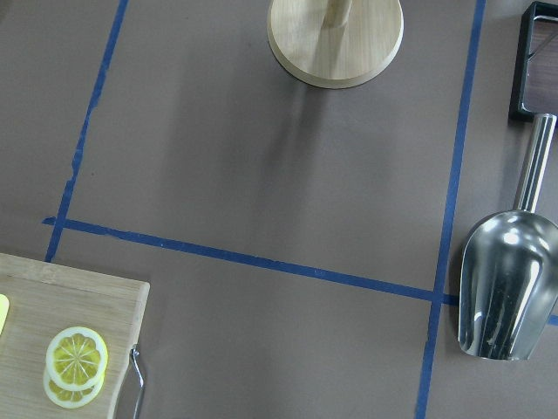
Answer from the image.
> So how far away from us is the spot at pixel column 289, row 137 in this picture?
~17.3 inches
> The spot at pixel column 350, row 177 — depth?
~17.0 inches
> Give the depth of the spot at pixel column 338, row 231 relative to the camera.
~16.7 inches
